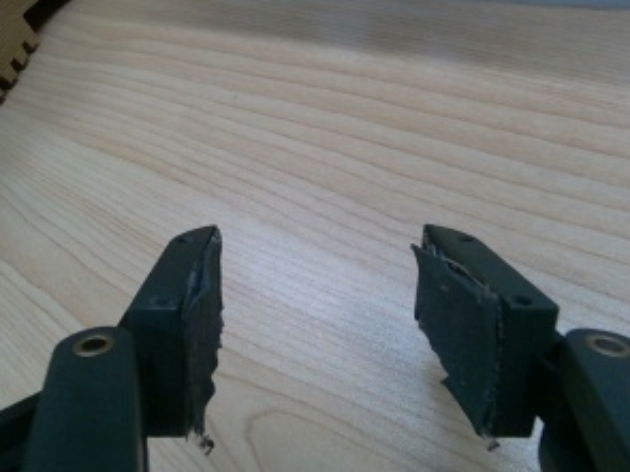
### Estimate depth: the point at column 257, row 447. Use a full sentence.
The estimated depth of the point at column 257, row 447 from the camera is 12.7 centimeters.

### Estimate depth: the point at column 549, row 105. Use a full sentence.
The estimated depth of the point at column 549, row 105 from the camera is 16.1 centimeters.

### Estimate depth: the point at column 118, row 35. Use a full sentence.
The estimated depth of the point at column 118, row 35 from the camera is 27.2 centimeters.

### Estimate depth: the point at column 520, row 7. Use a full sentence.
The estimated depth of the point at column 520, row 7 from the camera is 19.0 centimeters.

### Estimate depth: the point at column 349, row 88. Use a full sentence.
The estimated depth of the point at column 349, row 88 from the camera is 19.1 centimeters.

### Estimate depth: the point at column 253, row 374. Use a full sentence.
The estimated depth of the point at column 253, row 374 from the camera is 13.8 centimeters.

